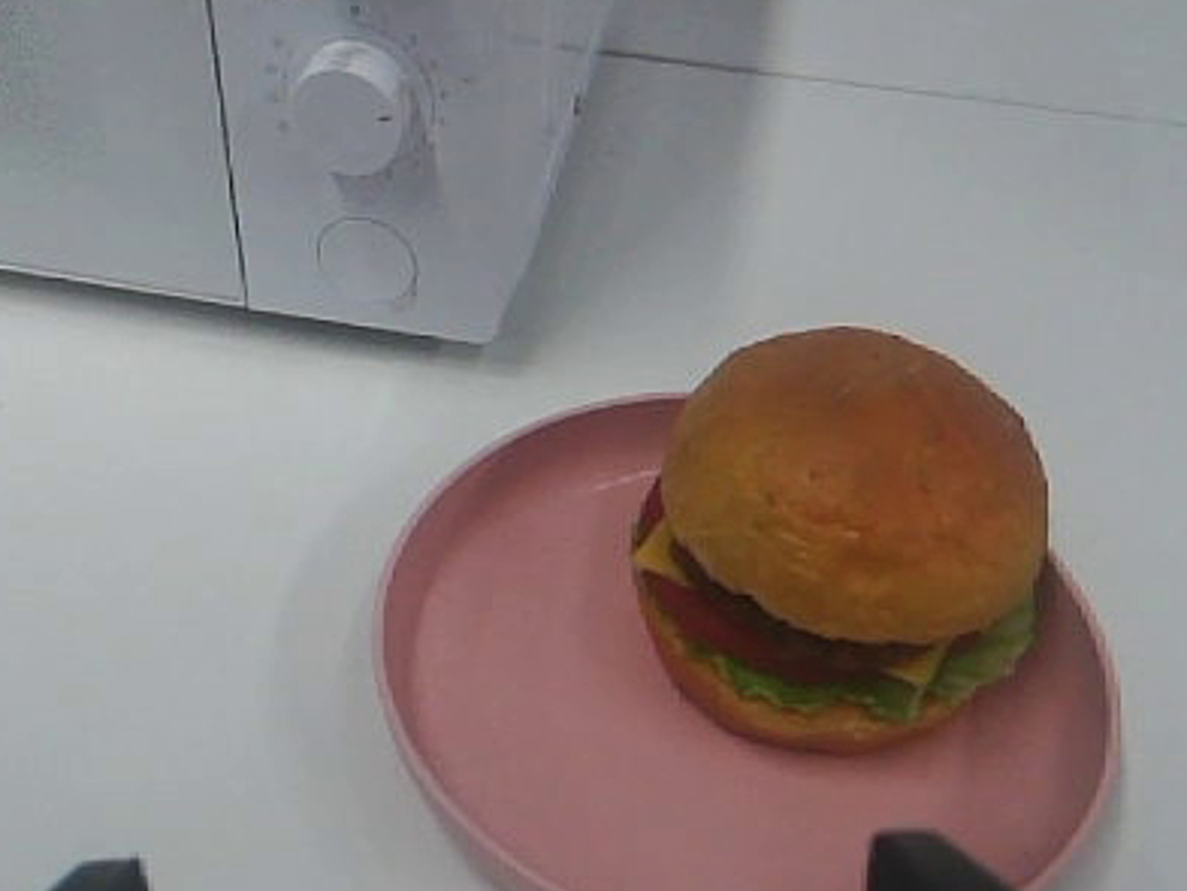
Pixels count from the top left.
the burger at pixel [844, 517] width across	11.3 cm.
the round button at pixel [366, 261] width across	3.4 cm.
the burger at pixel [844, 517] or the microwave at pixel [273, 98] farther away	The microwave.
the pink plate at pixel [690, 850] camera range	41.3 cm.
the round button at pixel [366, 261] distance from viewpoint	51.9 cm.
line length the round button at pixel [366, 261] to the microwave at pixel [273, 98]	6.4 cm.
